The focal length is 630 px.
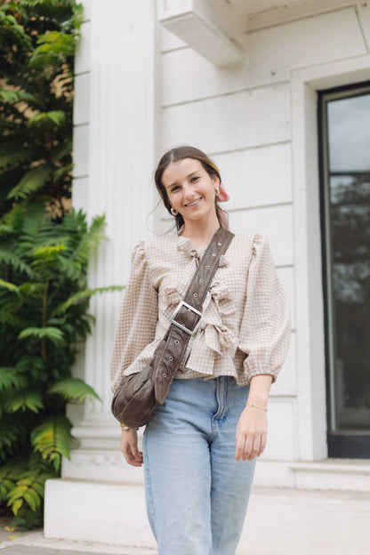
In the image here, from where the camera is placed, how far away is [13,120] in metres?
5.61

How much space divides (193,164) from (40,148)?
12.0ft

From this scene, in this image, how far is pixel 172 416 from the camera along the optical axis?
6.54 ft

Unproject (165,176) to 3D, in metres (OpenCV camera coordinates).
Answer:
(-0.07, -0.36, 2.24)

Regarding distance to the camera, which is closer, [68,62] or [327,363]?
[327,363]

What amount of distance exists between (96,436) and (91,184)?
6.41ft

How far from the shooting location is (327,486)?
3.92 metres

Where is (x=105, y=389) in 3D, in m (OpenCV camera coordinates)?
(-0.60, 0.84, 4.70)

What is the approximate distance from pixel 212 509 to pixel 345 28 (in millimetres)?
3456

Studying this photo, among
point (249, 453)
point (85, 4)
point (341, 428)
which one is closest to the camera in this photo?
point (249, 453)

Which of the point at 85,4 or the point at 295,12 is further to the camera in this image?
the point at 85,4

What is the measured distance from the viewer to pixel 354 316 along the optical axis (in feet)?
14.4

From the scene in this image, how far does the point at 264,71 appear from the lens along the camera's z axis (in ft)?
14.9

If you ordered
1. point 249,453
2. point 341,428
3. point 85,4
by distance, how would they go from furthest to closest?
point 85,4, point 341,428, point 249,453

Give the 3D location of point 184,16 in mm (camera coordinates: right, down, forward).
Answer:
(-3, -1704, 4102)

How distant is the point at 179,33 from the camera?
14.0 feet

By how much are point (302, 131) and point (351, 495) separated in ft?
7.91

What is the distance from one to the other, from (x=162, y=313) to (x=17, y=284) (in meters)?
3.04

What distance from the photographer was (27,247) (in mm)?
4848

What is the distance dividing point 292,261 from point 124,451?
240 centimetres

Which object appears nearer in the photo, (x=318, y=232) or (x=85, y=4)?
(x=318, y=232)

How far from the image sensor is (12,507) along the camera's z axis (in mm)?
4840

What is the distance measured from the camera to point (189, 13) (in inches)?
161
